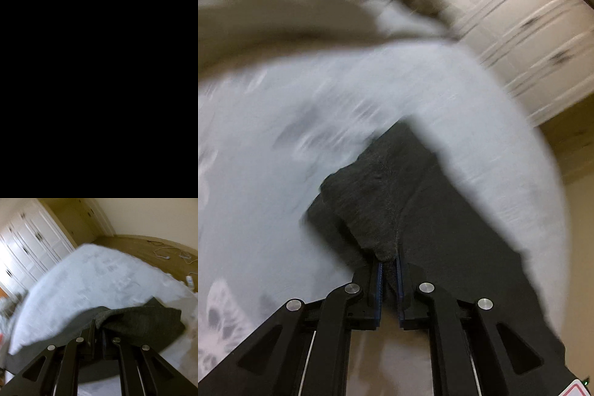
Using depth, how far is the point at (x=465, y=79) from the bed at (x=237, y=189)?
69.0 cm
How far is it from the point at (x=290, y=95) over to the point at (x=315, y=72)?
6.7 cm
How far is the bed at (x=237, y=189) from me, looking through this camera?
11.7 cm
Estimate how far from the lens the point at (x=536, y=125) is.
146.7 cm
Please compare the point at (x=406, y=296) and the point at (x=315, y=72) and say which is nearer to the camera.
The point at (x=406, y=296)
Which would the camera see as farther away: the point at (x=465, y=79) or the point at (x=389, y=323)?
The point at (x=465, y=79)
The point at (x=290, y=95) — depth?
17.4 cm
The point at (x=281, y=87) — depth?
17.0 cm
